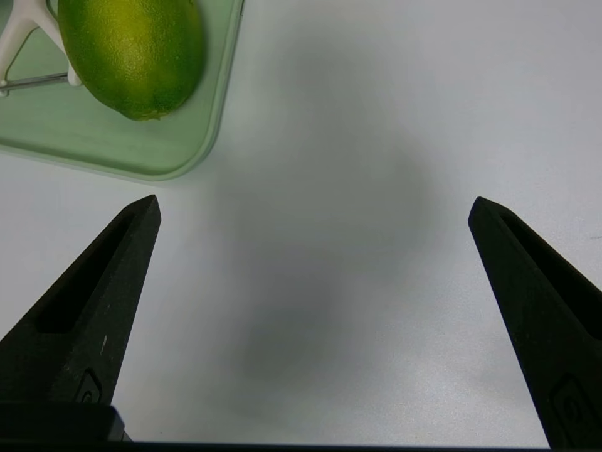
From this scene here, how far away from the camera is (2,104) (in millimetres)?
252

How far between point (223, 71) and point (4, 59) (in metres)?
0.146

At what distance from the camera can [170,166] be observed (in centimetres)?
23.0

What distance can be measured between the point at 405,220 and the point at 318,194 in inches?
1.81

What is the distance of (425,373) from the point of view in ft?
0.676

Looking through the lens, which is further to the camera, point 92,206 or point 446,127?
point 92,206

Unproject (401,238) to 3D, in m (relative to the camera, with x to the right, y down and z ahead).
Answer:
(0.050, 0.007, 0.208)

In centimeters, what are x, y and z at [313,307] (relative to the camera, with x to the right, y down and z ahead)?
(0.6, 4.3, 21.6)

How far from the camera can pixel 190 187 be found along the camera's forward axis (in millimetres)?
230

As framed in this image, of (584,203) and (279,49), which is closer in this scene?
(584,203)

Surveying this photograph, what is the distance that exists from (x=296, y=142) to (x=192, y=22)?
78 mm

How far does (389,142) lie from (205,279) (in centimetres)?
12.4

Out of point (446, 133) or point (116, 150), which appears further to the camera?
point (116, 150)

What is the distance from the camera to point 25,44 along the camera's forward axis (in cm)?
24.8

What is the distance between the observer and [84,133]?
241mm

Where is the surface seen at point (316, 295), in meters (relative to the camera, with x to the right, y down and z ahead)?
(0.008, 0.037, 0.216)

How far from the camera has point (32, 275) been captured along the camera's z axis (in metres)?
0.250

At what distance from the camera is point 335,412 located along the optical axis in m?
0.214

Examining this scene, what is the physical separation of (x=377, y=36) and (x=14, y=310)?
0.903 feet

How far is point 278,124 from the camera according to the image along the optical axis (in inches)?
8.66

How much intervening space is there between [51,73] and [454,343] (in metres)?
0.280
